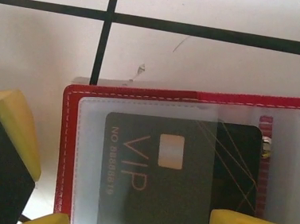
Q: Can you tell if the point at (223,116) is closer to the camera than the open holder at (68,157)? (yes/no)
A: yes
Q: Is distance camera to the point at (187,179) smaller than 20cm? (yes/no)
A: yes
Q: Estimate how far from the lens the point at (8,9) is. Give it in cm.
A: 15.3cm from the camera.
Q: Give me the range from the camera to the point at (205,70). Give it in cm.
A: About 11.1cm from the camera.
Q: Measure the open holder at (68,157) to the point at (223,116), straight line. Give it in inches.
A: roughly 2.5in
